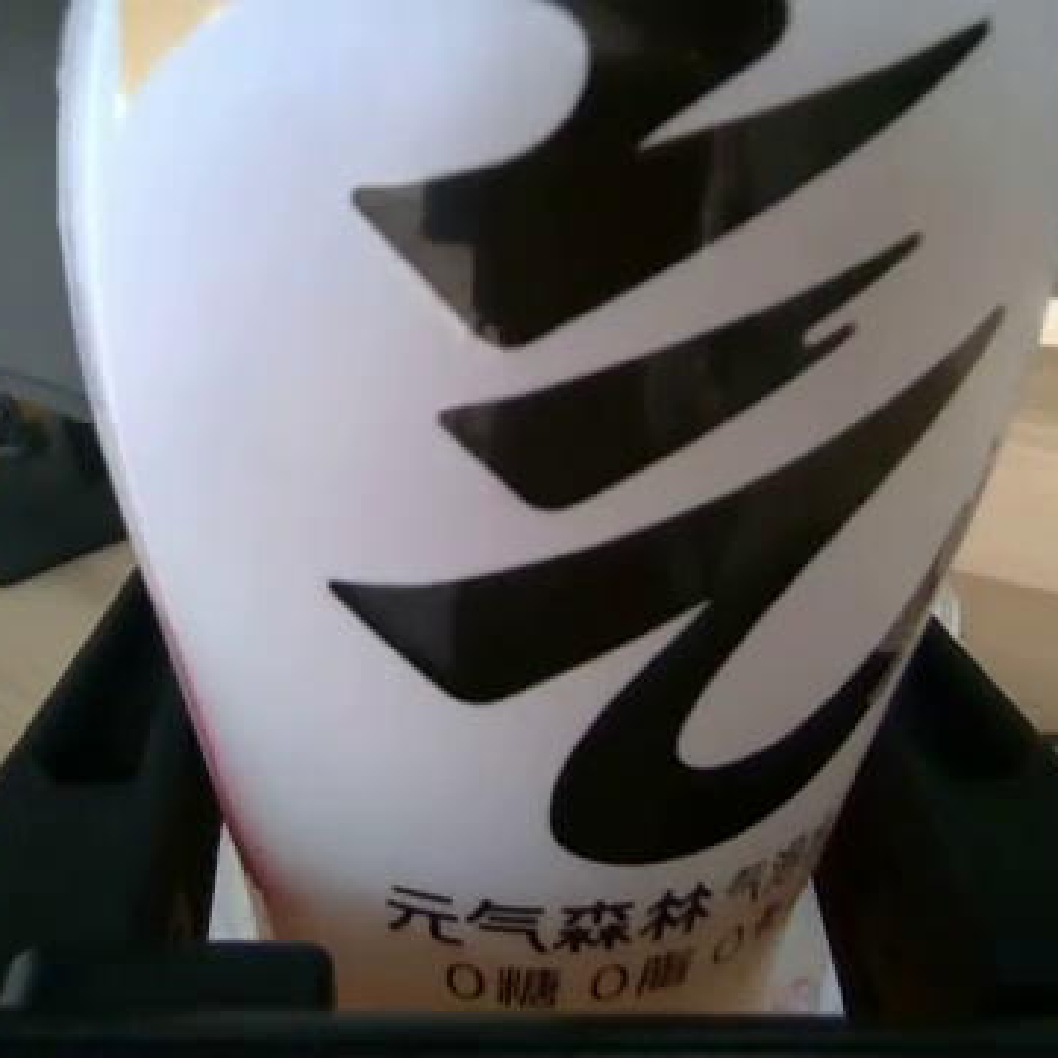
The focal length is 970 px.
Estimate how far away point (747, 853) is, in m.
0.076
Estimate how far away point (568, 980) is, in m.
0.080
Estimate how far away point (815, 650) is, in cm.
6.6
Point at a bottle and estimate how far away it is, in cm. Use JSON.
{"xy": [545, 553], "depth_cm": 5.8}
